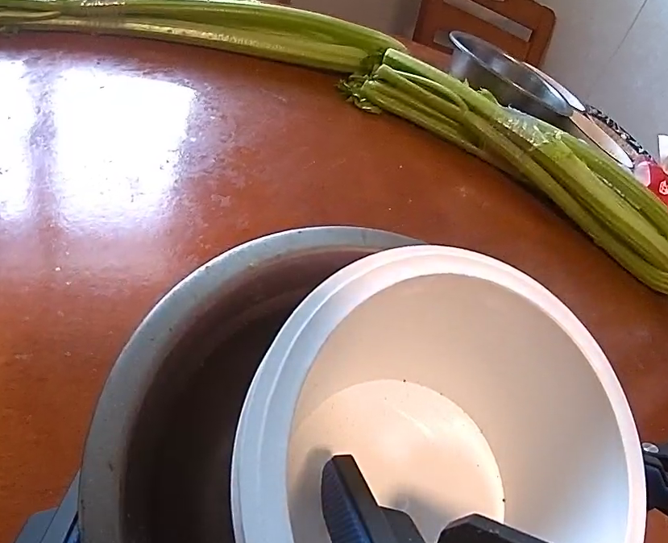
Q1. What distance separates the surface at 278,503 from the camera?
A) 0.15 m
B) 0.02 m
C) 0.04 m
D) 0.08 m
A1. D) 0.08 m

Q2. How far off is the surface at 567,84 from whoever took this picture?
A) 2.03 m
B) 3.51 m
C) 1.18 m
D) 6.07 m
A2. C) 1.18 m

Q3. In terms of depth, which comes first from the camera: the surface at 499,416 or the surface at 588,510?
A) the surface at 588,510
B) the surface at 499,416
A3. A) the surface at 588,510

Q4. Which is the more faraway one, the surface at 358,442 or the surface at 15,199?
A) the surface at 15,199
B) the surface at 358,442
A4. A) the surface at 15,199

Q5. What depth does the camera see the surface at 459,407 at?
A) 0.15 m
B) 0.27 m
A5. A) 0.15 m

